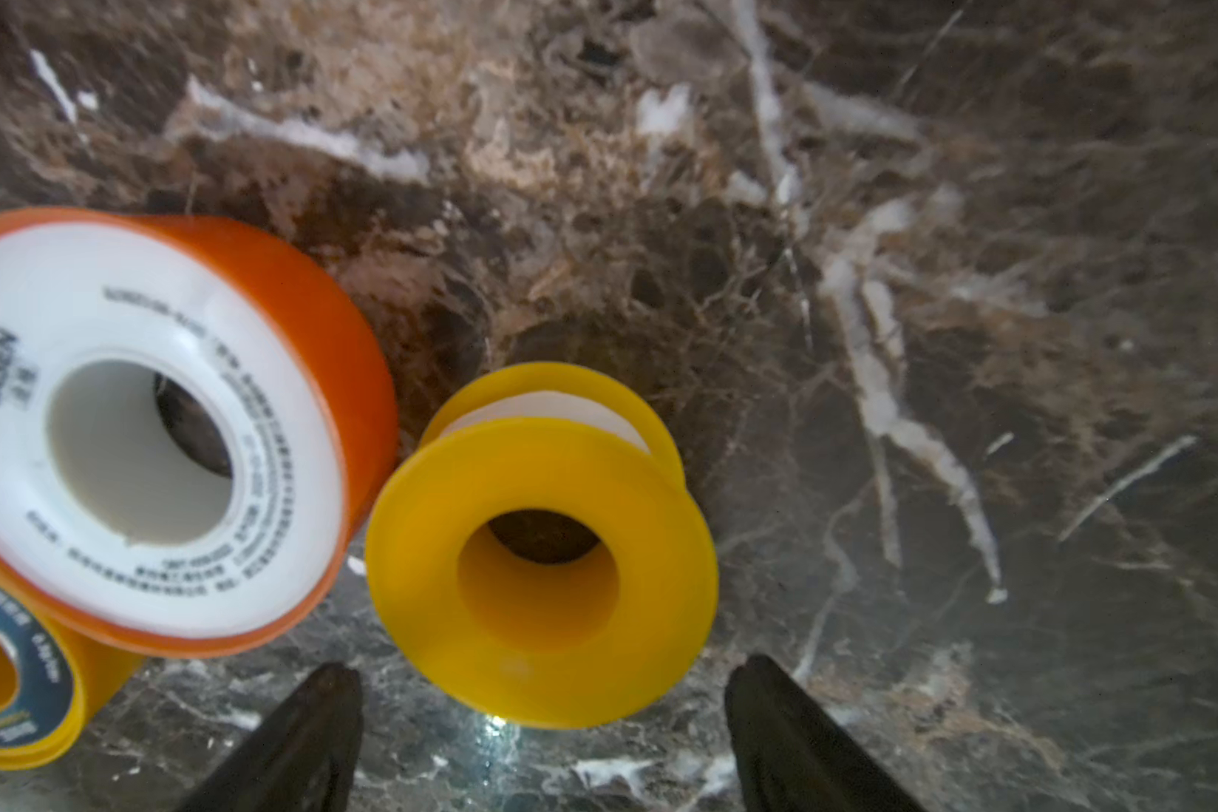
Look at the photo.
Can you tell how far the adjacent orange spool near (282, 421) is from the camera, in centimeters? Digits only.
7.7
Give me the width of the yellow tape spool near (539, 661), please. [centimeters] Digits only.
5.7
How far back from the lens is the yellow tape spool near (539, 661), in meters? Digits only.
0.088
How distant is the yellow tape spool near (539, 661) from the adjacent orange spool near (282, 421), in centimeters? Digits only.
5.7
